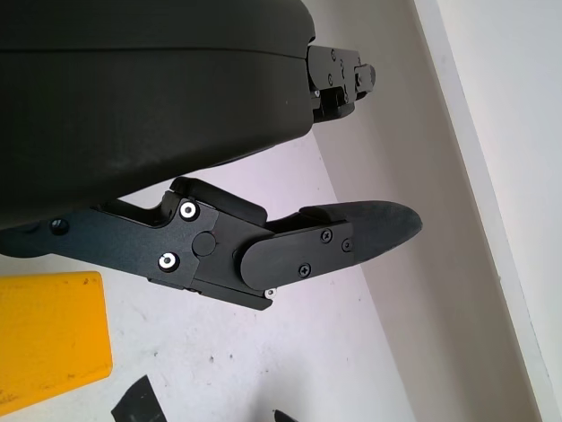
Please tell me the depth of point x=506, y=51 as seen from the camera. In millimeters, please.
Roughly 522 millimeters.
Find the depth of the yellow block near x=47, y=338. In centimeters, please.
13.2 centimeters.
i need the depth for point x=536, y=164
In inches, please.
Its depth is about 21.7 inches.
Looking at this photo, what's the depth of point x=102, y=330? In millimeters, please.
Looks like 151 millimeters.
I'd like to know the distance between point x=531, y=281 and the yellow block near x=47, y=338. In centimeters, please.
I get 70.5 centimeters.
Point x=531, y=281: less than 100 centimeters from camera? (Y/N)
Y
